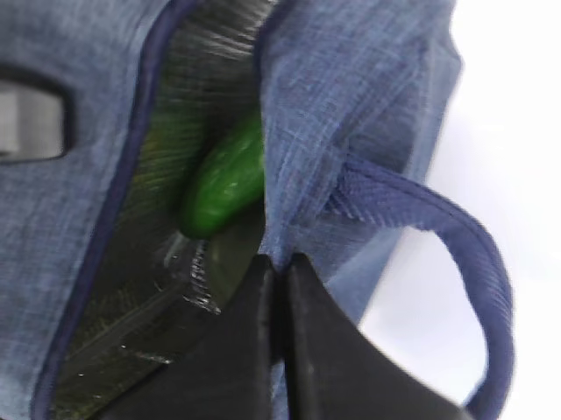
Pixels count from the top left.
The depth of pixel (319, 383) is 6.4 centimetres.
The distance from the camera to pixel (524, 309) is 25.2 centimetres.
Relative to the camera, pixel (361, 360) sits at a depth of 7.1 centimetres.
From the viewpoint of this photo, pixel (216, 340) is 7.8 centimetres away.
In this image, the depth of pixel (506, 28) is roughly 28.0 centimetres.
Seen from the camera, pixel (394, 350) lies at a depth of 28.5 centimetres.
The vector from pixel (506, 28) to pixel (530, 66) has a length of 3.2 centimetres.
